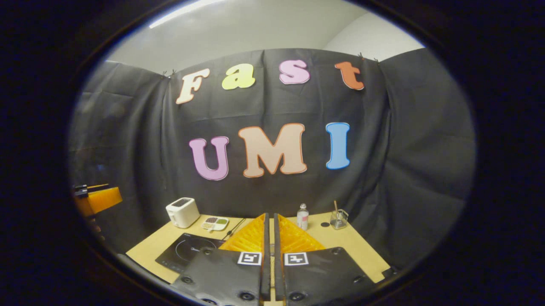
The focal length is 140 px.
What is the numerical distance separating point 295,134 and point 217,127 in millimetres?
453

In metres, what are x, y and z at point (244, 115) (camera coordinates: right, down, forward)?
(-0.160, -0.263, 0.735)

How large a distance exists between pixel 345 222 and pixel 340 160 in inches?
16.50

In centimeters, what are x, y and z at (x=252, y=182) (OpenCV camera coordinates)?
(-12.1, 17.2, 78.8)

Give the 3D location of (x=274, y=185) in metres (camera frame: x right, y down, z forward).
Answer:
(0.009, 0.197, 0.786)

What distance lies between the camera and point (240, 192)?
80.2 cm

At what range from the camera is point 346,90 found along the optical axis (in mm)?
683

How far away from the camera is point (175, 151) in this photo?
697mm

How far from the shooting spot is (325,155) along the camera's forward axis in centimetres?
75.1

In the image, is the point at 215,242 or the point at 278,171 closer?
the point at 215,242

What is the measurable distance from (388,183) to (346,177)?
35.8cm

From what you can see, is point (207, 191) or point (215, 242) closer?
point (215, 242)

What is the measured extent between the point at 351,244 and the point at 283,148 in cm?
68.5

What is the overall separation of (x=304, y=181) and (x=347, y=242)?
1.565ft

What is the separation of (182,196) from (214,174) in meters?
0.305

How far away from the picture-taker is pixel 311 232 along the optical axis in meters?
0.612

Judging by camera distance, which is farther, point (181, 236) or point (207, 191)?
point (207, 191)

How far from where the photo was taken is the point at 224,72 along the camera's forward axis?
0.696 meters

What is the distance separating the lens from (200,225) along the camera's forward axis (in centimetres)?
67.4

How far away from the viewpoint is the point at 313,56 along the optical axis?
658 mm

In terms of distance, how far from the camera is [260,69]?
2.258ft
